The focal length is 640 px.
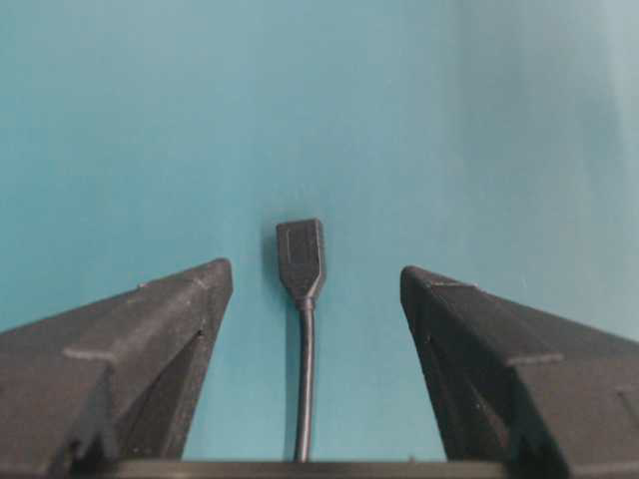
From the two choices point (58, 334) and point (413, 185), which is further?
point (413, 185)

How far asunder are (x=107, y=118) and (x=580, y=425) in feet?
0.814

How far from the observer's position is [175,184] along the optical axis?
26.9 cm

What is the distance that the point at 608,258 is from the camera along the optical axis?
0.266m

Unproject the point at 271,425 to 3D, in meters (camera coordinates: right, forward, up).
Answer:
(-0.014, 0.246, -0.074)

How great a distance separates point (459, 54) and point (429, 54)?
0.045ft

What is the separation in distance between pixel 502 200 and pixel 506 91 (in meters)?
0.051

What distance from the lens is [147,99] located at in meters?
0.278

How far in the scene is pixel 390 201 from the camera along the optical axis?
10.61 inches

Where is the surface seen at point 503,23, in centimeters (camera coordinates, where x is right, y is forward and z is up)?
(9.0, 29.2, 9.8)

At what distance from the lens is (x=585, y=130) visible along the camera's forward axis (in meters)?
0.280

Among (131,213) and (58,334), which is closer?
(58,334)

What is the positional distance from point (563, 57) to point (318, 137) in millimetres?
119

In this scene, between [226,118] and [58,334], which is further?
[226,118]

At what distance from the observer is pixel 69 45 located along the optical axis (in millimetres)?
284

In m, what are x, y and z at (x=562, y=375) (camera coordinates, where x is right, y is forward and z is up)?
(0.031, 0.077, -0.017)

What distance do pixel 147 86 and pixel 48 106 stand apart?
44 mm

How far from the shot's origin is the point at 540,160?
0.906 ft

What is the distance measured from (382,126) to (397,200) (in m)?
0.034

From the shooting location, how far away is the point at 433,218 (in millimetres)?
268

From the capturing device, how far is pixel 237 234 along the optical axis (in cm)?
26.4
